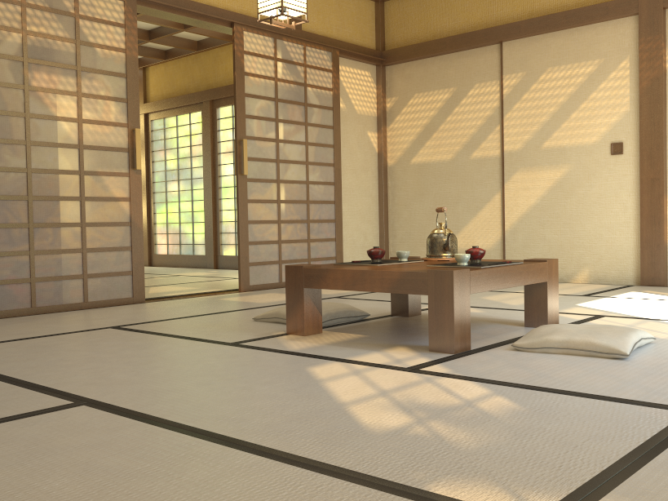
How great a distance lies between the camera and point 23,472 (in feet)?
5.46

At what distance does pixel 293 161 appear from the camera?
659 centimetres

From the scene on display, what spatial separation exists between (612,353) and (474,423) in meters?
1.11

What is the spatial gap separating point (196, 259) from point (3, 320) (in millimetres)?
5426

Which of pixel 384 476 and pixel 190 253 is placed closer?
pixel 384 476

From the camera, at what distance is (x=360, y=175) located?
7455 millimetres

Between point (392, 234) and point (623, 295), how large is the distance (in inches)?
117

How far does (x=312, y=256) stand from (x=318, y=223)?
0.33 m

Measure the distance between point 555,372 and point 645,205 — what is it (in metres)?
3.76

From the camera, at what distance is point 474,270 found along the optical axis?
3.12 m

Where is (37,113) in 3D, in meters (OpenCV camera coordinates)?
(-1.97, -0.91, 4.82)

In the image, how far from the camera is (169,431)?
1966 mm

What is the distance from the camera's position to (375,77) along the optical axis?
7630 mm

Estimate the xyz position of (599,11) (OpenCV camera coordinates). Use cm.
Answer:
(223, -200, 603)

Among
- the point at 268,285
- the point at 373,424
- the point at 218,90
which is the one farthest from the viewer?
the point at 218,90

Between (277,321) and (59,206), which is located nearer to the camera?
(277,321)

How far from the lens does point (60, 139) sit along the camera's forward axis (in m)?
4.94

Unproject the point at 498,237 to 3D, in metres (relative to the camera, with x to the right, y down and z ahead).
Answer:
(1.57, -0.12, 6.86)

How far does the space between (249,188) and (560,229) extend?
9.09 feet

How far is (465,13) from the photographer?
6972mm

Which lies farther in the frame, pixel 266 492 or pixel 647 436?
pixel 647 436

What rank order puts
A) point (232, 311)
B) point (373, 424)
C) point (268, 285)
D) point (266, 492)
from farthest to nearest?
point (268, 285)
point (232, 311)
point (373, 424)
point (266, 492)

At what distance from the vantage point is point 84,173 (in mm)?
5069
